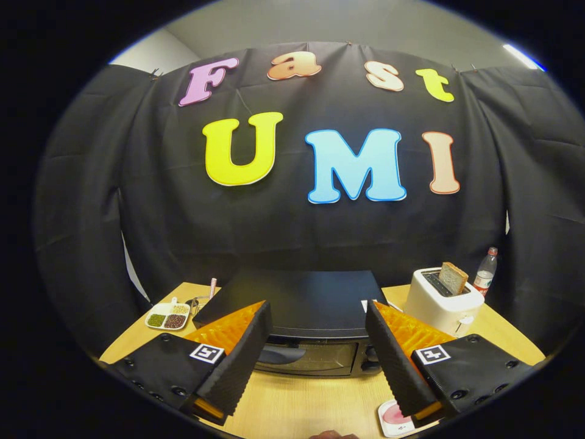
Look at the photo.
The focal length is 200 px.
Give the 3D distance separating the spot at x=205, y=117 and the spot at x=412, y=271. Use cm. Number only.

120

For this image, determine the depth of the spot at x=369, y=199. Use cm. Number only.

70

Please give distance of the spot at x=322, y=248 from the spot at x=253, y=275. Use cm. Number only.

36

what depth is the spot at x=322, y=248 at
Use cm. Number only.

74

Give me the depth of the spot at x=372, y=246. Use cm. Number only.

72

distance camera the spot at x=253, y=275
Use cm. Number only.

45

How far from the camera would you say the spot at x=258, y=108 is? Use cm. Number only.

71

